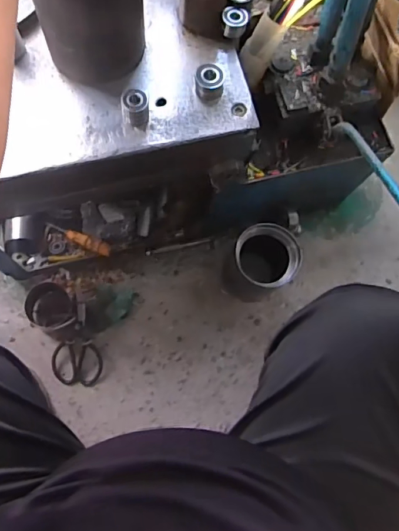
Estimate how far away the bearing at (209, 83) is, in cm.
59.5
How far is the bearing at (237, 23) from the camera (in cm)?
61.7
